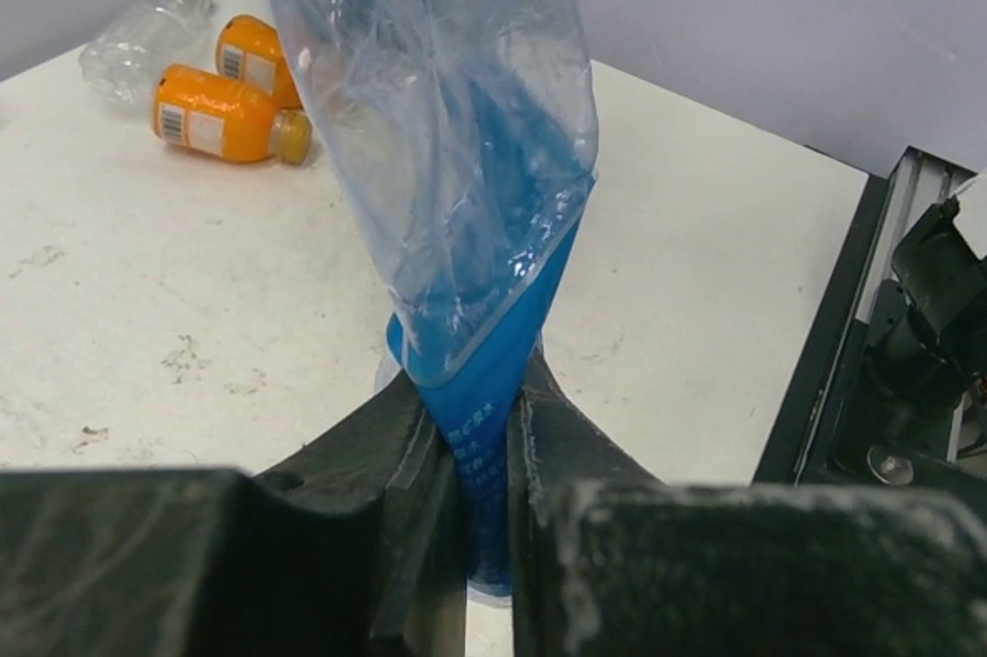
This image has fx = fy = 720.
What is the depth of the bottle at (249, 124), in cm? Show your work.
Actual span ~ 12.0 cm
Edges: (155, 99), (309, 141)
Span in pixels = sqrt((309 - 155)**2 + (141 - 99)**2) = 160 px
Distance = focal length * actual span / span in pixels = 720 * 12.0 / 160 = 54.0 cm
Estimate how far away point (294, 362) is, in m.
0.475
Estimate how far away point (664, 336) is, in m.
0.529
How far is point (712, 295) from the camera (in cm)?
56.3
